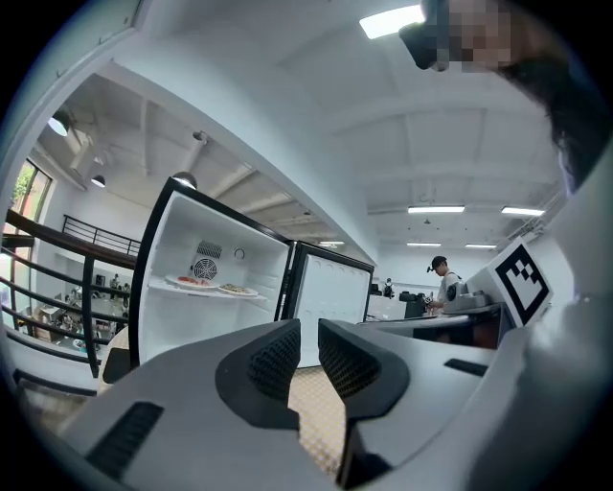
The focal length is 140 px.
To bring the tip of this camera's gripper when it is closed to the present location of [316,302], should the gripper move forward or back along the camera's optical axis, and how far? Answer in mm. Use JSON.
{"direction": "forward", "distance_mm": 394}

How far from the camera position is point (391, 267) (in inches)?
203.65

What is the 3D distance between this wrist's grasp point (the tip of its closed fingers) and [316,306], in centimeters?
42.5

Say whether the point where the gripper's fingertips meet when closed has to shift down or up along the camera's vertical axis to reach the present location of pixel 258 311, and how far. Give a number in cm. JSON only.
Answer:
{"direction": "down", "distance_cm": 18.4}

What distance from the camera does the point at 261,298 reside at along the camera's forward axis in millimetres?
465

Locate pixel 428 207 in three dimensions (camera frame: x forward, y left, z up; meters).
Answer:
(2.359, -2.409, 0.780)

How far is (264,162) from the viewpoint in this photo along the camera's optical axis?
4.419 feet

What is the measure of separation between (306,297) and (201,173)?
189.49 inches

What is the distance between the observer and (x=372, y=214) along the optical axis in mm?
4073

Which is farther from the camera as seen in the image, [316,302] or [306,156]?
[306,156]

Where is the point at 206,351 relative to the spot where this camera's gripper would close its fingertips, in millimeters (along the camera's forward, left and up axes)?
(-57, 58, 2)

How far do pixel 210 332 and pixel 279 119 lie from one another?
209.9 cm

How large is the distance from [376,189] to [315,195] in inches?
86.11

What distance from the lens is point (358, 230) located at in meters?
3.491

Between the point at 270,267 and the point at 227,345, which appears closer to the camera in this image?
the point at 227,345

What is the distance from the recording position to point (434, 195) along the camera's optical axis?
2796 millimetres

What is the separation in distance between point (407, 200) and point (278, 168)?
3528mm

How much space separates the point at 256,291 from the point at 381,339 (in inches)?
20.85

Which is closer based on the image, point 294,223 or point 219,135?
point 219,135

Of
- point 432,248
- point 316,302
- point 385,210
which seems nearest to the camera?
point 316,302

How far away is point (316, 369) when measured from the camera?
464mm

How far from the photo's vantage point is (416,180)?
265.7 centimetres

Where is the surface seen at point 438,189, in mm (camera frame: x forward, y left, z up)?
(2607, -3068, 1351)

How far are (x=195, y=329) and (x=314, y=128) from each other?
2.716m

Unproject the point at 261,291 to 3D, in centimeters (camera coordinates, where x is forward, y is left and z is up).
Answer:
(50.9, 17.4, -16.5)

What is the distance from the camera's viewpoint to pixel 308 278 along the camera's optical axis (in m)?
0.495

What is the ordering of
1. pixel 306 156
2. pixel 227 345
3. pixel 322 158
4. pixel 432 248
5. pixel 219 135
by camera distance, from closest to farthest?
1. pixel 227 345
2. pixel 219 135
3. pixel 306 156
4. pixel 322 158
5. pixel 432 248
